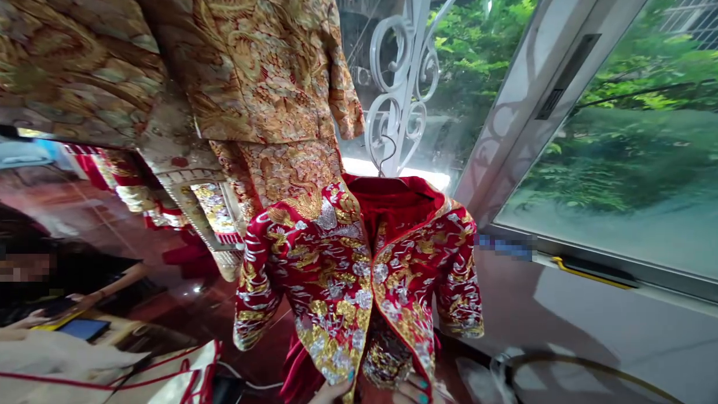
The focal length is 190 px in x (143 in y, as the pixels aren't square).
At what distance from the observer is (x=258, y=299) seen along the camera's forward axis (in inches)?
15.44

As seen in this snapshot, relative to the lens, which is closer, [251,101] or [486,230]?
[251,101]

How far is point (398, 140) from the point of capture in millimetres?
336

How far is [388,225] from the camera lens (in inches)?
13.43

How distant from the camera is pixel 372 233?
1.173 feet

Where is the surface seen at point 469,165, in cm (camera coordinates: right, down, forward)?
(34.7, -15.4, 55.2)

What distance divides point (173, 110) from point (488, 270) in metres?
1.061

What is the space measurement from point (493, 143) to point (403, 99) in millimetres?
357

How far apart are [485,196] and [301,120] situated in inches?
24.64

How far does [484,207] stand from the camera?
60.2 centimetres

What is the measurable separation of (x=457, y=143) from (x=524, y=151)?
17.3cm

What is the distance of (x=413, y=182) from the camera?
34.8 cm

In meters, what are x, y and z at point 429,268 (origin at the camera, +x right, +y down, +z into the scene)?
(0.156, 0.193, 0.404)

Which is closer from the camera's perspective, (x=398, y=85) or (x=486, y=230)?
(x=398, y=85)

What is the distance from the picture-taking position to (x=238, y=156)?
42.9cm

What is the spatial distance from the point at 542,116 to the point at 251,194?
2.419ft

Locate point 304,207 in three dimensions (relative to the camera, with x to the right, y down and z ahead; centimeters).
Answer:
(-8.7, 1.1, 30.6)

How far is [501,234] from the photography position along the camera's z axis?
63.1cm

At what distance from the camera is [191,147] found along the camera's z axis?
422mm

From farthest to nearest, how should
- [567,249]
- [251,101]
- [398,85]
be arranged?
[567,249] > [251,101] > [398,85]

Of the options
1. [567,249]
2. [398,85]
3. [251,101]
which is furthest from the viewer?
[567,249]

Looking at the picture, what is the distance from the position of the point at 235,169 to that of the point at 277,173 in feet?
0.285
